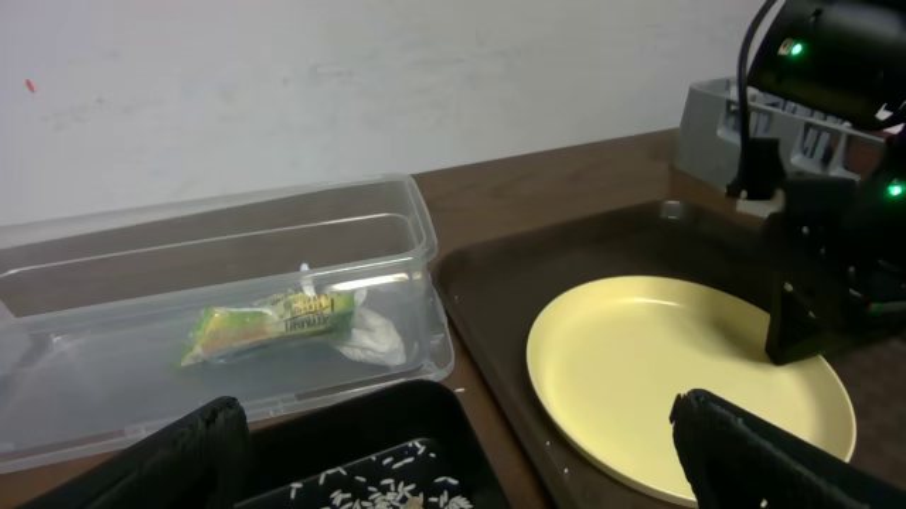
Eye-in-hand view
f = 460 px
Sideways, where's the yellow plate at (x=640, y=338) compared to the fingertips? Tell me briefly.
Roughly 13.3 centimeters to the right.
How much more must the gripper move forward for its fingers to be level with the brown tray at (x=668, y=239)? Tell me briefly.
Around 33.5 centimeters to go.
Compute the distance along the gripper's forward axis from the finger tips to the yellow plate. Answer in a sentence.
I'd say 20.1 centimeters.
How far are the tips of the gripper jaws from the green-yellow wrapper? Tell me briefly.
Something like 25.7 centimeters.
